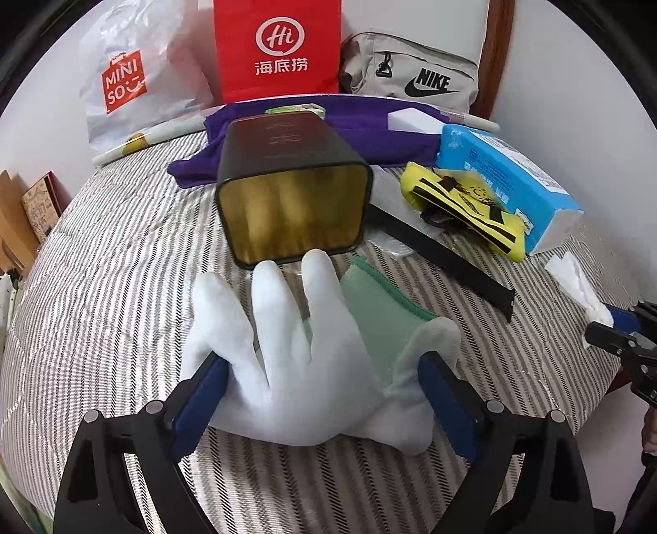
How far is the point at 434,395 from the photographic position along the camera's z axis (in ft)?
0.282

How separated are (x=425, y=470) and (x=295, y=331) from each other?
3.50 inches

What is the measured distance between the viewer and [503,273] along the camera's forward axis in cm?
15.6

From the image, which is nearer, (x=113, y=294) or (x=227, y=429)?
(x=227, y=429)

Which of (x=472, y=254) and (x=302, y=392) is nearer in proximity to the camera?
(x=302, y=392)

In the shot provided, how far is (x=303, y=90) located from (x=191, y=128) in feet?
0.717

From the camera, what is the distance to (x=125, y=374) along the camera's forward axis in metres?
0.103

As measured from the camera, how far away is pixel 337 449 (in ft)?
0.304

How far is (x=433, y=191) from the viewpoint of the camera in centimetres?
14.7

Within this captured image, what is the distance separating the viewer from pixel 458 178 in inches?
6.82

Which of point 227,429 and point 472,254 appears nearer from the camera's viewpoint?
point 227,429

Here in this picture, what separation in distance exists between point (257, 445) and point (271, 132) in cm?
17.2

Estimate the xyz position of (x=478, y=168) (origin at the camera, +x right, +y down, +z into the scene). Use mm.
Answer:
(147, -112, 190)

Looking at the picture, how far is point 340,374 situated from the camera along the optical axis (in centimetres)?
9.6

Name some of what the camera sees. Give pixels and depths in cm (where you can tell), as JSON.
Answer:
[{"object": "purple cloth", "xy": [369, 136], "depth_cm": 21.2}, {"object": "black tin", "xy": [287, 185], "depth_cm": 11.2}, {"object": "grey Nike bag", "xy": [415, 74]}, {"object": "red paper bag", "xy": [279, 49]}, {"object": "white glove", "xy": [287, 353], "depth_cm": 10.1}, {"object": "white Miniso bag", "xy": [136, 78]}]

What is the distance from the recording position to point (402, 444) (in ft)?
0.293

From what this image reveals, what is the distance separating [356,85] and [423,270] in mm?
475

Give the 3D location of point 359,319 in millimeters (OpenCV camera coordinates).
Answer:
(18, 17, 125)
